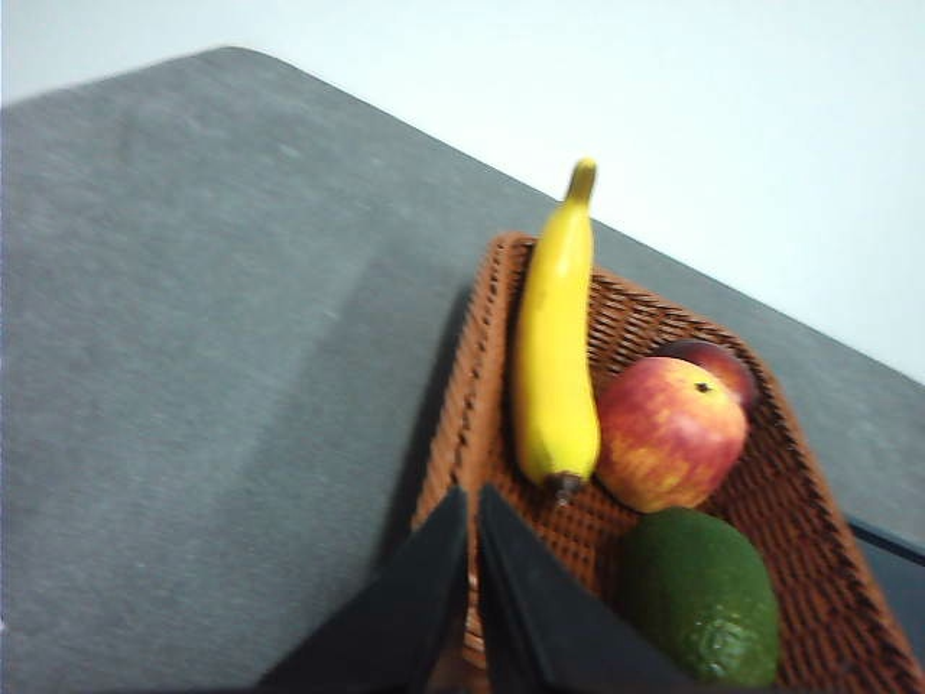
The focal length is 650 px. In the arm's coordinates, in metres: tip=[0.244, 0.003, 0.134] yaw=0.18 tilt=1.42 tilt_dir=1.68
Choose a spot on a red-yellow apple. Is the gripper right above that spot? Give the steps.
Red-yellow apple: pixel (668, 431)
Spot straight below the gripper: below the picture
Gap right in the picture ≈ 0.118 m
Gap up in the picture ≈ 0.146 m
Picture right, in the arm's axes = (cos(yaw), sin(yaw)) = (cos(0.18), sin(0.18)) = (0.984, 0.179)
Picture up, in the arm's axes = (-sin(yaw), cos(yaw)) = (-0.179, 0.984)
Move = gap right * picture right + gap up * picture up = 0.118 * (0.984, 0.179) + 0.146 * (-0.179, 0.984) = (0.090, 0.165) m
Target = tip + move = (0.244, 0.003) + (0.090, 0.165) = (0.334, 0.168) m
Length of the move = sqrt(0.090^2 + 0.165^2) = 0.188 m
Lined up (within 0.02 m)? 0.188 >= 0.02, so no
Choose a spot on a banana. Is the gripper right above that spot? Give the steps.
Banana: pixel (557, 349)
Spot straight below the gripper: below the picture
Gap right in the picture ≈ 0.070 m
Gap up in the picture ≈ 0.195 m
Picture right, in the arm's axes = (cos(yaw), sin(yaw)) = (cos(0.18), sin(0.18)) = (0.984, 0.179)
Picture up, in the arm's axes = (-sin(yaw), cos(yaw)) = (-0.179, 0.984)
Move = gap right * picture right + gap up * picture up = 0.070 * (0.984, 0.179) + 0.195 * (-0.179, 0.984) = (0.034, 0.204) m
Target = tip + move = (0.244, 0.003) + (0.034, 0.204) = (0.278, 0.207) m
Length of the move = sqrt(0.034^2 + 0.204^2) = 0.207 m
Lined up (within 0.02 m)? 0.207 >= 0.02, so no
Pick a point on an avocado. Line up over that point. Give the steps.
Avocado: pixel (704, 596)
Spot straight below the gripper: below the picture
Gap right in the picture ≈ 0.114 m
Gap up in the picture ≈ 0.064 m
Picture right, in the arm's axes = (cos(yaw), sin(yaw)) = (cos(0.18), sin(0.18)) = (0.984, 0.179)
Picture up, in the arm's axes = (-sin(yaw), cos(yaw)) = (-0.179, 0.984)
Move = gap right * picture right + gap up * picture up = 0.114 * (0.984, 0.179) + 0.064 * (-0.179, 0.984) = (0.101, 0.083) m
Target = tip + move = (0.244, 0.003) + (0.101, 0.083) = (0.345, 0.086) m
Length of the move = sqrt(0.101^2 + 0.083^2) = 0.131 m
Lined up to begin with (within 0.02 m)? 0.131 >= 0.02, so no
